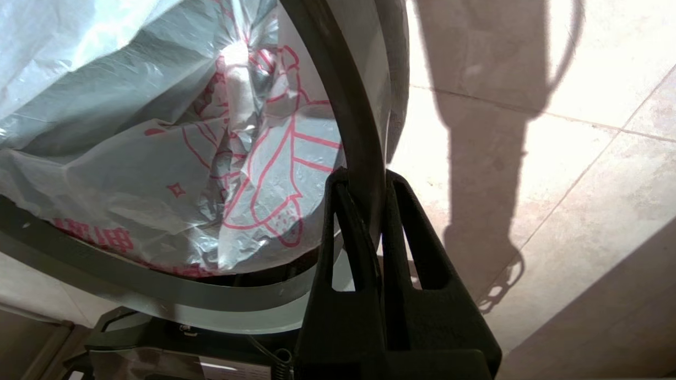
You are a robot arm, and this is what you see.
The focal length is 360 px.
Measure the straight-line distance from the surface at (x=216, y=350) to the surface at (x=631, y=26).
A: 266 mm B: 59 mm C: 564 mm D: 125 mm
Answer:
C
How much distance separates the camera from the surface at (x=11, y=119)?
A: 289 mm B: 137 mm C: 199 mm D: 95 mm
Answer:
C
Along the viewing direction, how far away is the surface at (x=126, y=164)?
A: 230 mm B: 473 mm
Answer:
A
Could you check which is nearer to the camera, the surface at (x=238, y=70) or the surface at (x=422, y=99)?
A: the surface at (x=422, y=99) B: the surface at (x=238, y=70)
Answer:
B
Checking: how far is the surface at (x=631, y=26) from my camera right now?
A: 353 mm B: 147 mm C: 228 mm
Answer:
A
Is the surface at (x=572, y=196) farther from the camera than the surface at (x=216, y=350)?
A: No B: Yes
Answer:
B
Give the 3D distance separating the surface at (x=126, y=164) and the surface at (x=238, y=70).
A: 58 mm B: 115 mm C: 230 mm
Answer:
B
